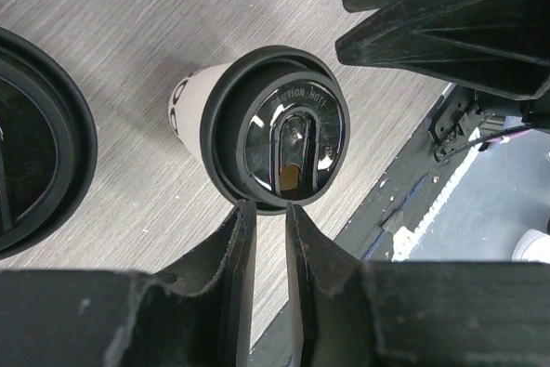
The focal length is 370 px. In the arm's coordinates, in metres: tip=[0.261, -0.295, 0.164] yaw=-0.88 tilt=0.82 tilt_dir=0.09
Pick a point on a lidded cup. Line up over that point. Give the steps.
Lidded cup: pixel (277, 128)
Going straight down, the gripper lands at: (237, 188)
Offset right in the picture ≈ 0.018 m
Offset up in the picture ≈ 0.028 m
Picture right, in the arm's axes = (cos(yaw), sin(yaw)) = (cos(-0.88), sin(-0.88)) = (0.637, -0.771)
Picture up, in the arm's axes = (-sin(yaw), cos(yaw)) = (0.771, 0.637)
Move = offset right · picture right + offset up · picture up = 0.018 · (0.637, -0.771) + 0.028 · (0.771, 0.637) = (0.033, 0.004) m
Goal = tip + move = (0.261, -0.295) + (0.033, 0.004) = (0.294, -0.291) m
Distance to move = √(0.033² + 0.004²) = 0.033 m
Lined up before moving (within 0.02 m)? 0.033 ≥ 0.02, so no
